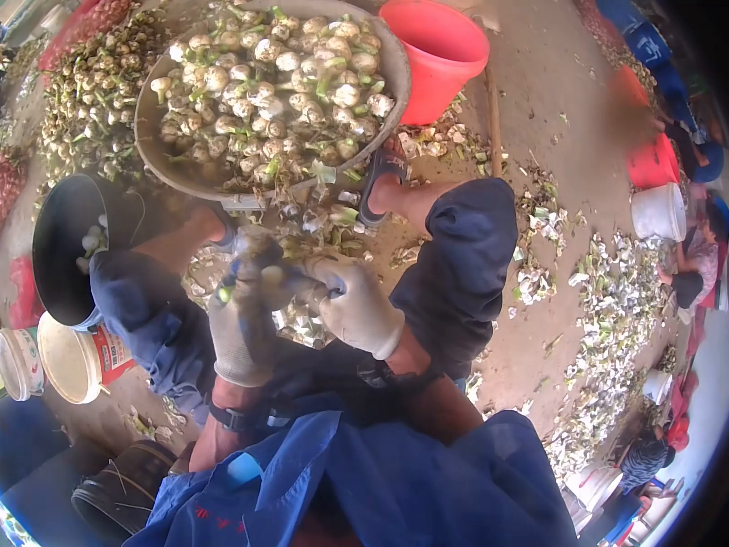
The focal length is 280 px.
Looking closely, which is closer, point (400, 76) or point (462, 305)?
point (462, 305)

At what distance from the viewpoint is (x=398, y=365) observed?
30.6 centimetres

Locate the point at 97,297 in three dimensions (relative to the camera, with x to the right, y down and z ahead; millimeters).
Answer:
(-400, 39, 278)

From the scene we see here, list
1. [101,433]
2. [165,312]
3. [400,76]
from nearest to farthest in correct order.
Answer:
1. [165,312]
2. [400,76]
3. [101,433]

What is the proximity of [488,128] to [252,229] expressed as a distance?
87.8 centimetres

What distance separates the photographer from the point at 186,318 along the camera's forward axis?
0.357 meters

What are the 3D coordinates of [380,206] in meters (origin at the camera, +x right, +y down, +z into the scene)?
(0.046, -0.179, 0.741)

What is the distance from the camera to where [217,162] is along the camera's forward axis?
471 mm

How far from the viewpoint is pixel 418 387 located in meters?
0.308

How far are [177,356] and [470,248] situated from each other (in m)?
0.451

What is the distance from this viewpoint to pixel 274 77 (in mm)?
485

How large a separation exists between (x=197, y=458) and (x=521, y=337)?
1.054 meters

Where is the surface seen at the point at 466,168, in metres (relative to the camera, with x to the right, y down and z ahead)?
(0.355, -0.347, 0.857)

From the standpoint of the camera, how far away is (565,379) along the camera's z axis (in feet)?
3.244

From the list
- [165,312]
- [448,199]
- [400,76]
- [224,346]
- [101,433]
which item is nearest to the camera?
[224,346]

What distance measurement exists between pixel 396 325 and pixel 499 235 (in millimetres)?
206

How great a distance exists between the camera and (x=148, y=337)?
31.0 cm

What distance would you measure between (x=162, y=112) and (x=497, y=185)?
2.307 feet

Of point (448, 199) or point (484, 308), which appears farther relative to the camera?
point (448, 199)

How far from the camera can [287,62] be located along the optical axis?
1.473 ft

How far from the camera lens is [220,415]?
26.4 cm

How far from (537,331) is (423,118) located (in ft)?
2.903

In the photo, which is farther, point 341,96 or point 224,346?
point 341,96
